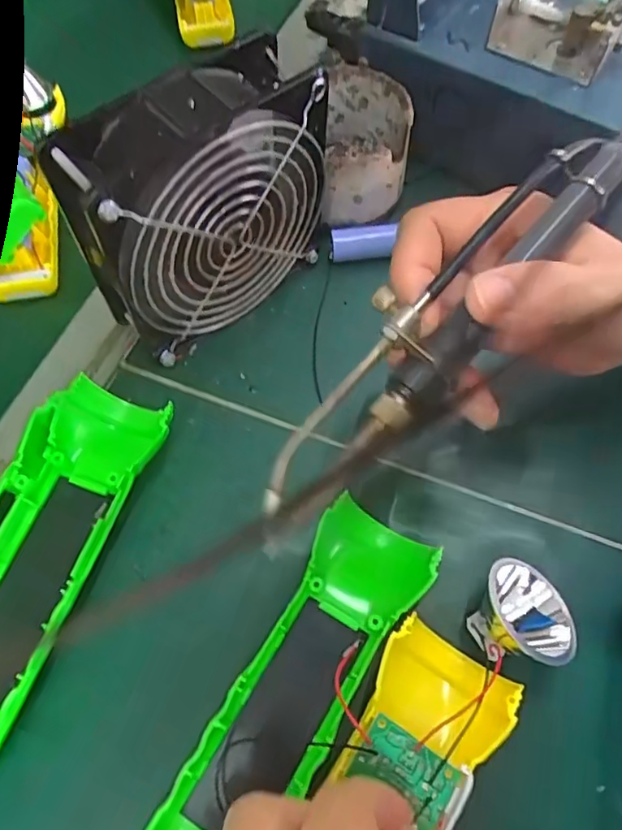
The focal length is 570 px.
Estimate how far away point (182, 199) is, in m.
0.253
